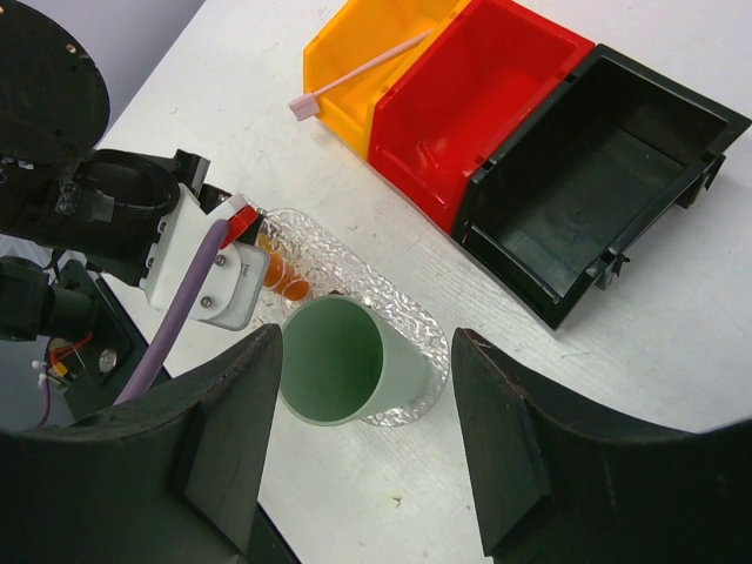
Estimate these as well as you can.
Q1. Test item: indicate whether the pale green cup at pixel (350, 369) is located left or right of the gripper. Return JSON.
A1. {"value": "left"}

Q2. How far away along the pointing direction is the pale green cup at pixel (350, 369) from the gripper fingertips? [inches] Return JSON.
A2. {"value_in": 4.7}

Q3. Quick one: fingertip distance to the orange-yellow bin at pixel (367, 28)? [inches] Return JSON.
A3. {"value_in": 17.4}

